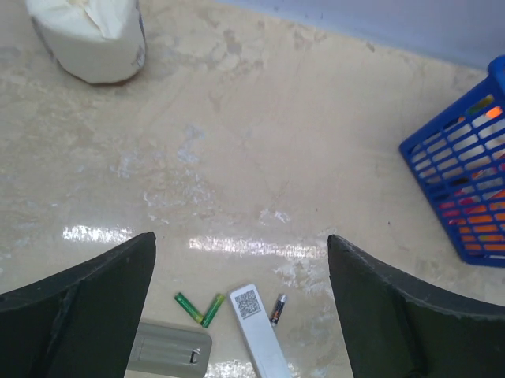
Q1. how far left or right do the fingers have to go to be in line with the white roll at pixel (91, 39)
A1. left by 0.167 metres

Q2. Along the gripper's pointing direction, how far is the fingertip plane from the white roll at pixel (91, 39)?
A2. 0.256 metres

